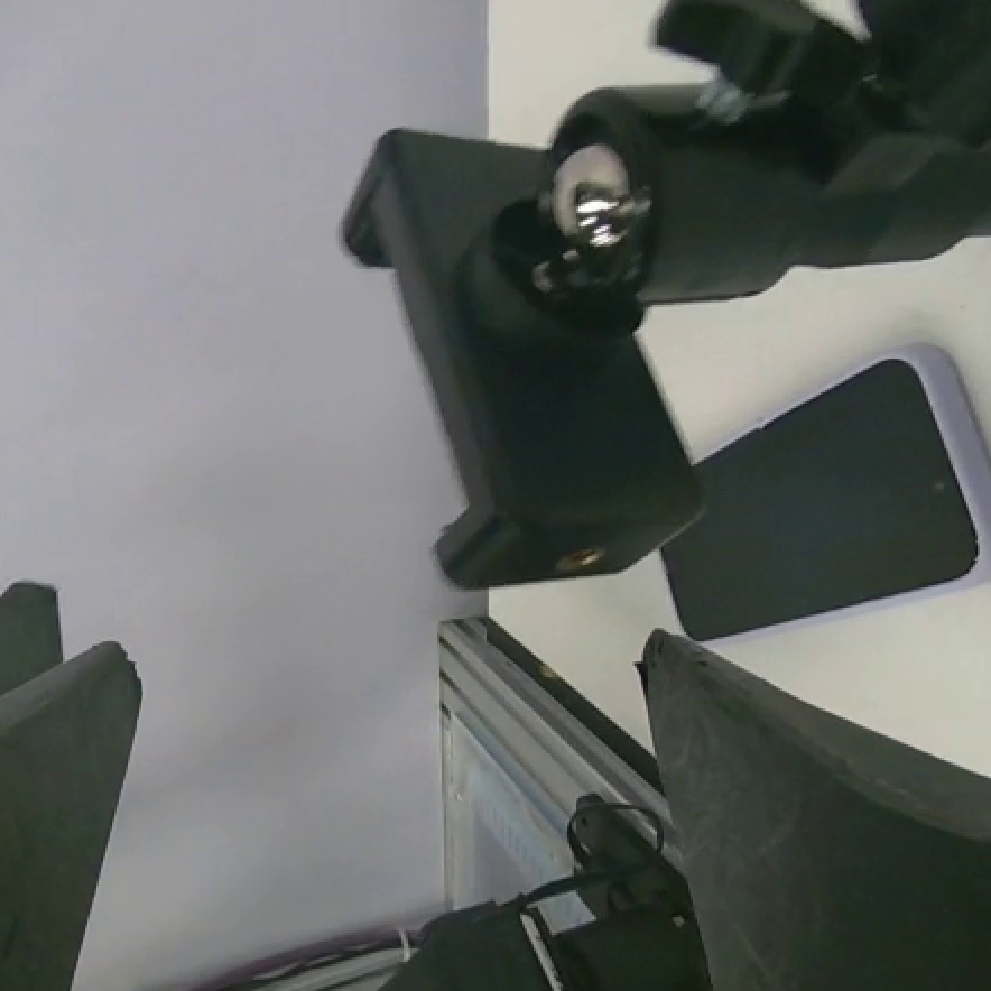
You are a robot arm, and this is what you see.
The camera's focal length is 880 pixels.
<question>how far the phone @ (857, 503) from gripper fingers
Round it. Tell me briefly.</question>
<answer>The gap from the gripper tips to the phone @ (857, 503) is around 20 centimeters.</answer>
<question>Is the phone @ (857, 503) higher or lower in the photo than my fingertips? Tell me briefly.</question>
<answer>In the photo, the phone @ (857, 503) appears higher than the fingertips.</answer>
